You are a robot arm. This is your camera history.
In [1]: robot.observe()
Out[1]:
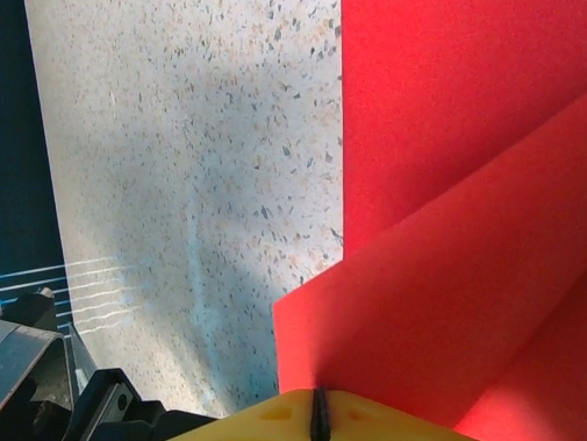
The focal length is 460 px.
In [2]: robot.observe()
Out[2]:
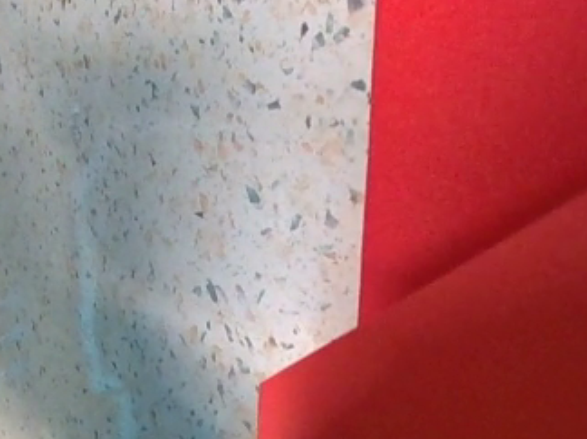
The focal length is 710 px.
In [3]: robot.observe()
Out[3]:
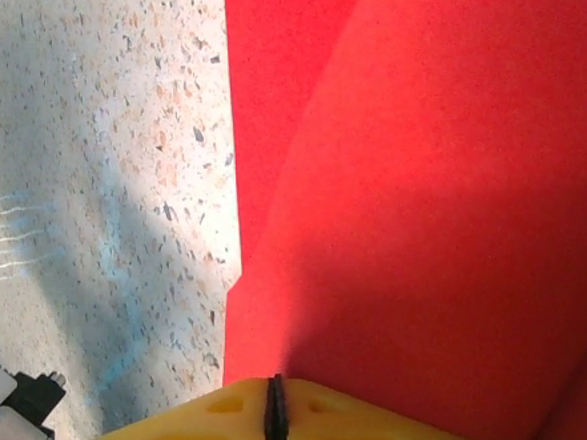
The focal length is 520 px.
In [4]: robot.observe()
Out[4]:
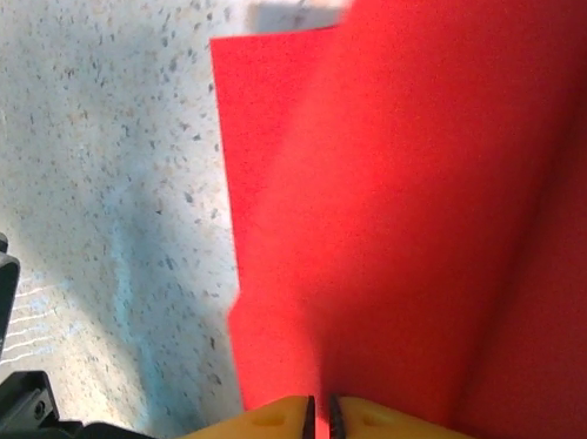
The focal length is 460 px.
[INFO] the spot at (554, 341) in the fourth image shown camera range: 5.8cm
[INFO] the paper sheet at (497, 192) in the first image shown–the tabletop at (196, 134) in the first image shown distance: 15.4cm
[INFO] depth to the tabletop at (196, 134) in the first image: 20.4cm
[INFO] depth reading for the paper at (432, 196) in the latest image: 6.4cm
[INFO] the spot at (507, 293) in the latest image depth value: 6.1cm
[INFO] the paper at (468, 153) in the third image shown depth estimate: 6.4cm
